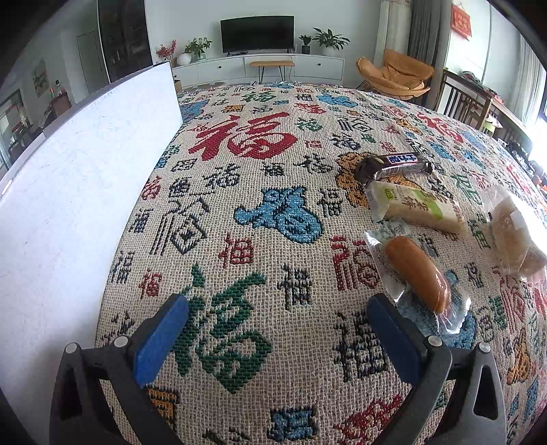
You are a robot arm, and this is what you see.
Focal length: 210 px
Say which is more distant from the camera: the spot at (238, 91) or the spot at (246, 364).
spot at (238, 91)

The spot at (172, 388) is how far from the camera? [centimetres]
8.2

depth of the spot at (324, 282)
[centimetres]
12.1

